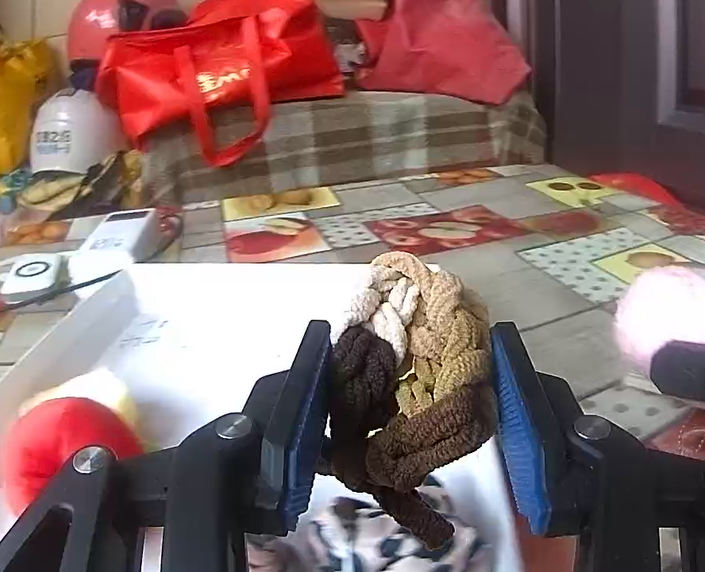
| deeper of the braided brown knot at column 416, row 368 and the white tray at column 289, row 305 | white tray |
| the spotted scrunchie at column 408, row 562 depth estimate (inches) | 5.5 |
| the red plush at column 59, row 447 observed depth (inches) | 6.1 |
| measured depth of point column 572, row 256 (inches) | 17.7 |
